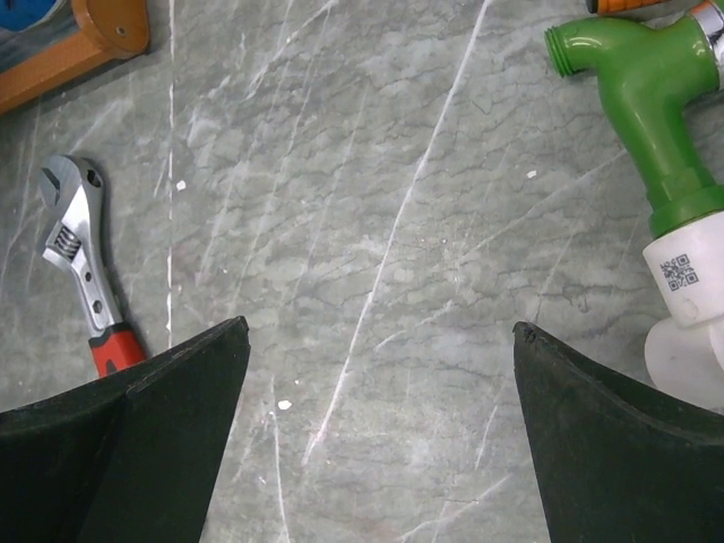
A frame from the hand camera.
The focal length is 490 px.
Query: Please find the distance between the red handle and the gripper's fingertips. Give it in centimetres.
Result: 21.9
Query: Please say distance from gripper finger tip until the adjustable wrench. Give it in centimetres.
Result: 26.4
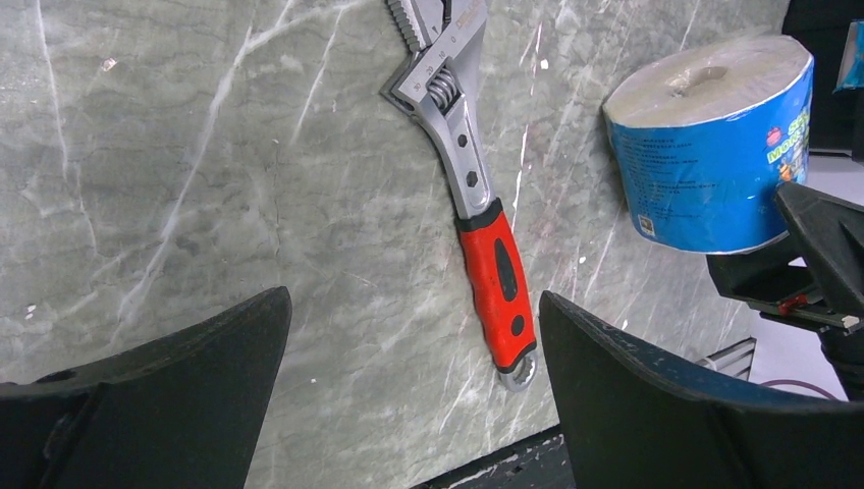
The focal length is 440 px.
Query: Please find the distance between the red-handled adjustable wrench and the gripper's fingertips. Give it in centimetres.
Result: 10.2
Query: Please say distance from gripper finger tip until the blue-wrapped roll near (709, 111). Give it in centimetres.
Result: 21.3
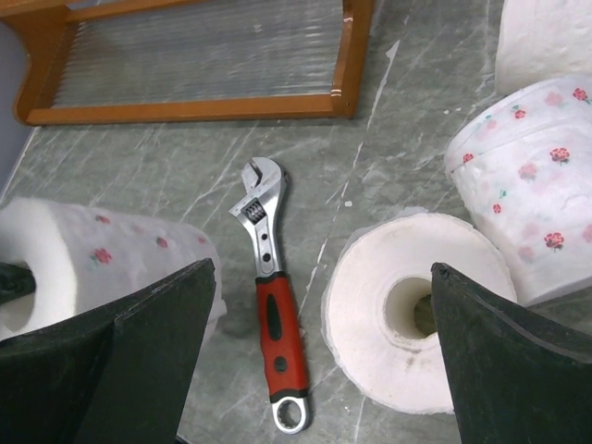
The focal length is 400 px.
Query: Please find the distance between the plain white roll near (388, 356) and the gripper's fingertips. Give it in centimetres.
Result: 10.5
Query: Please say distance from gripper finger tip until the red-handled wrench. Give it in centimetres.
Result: 25.7
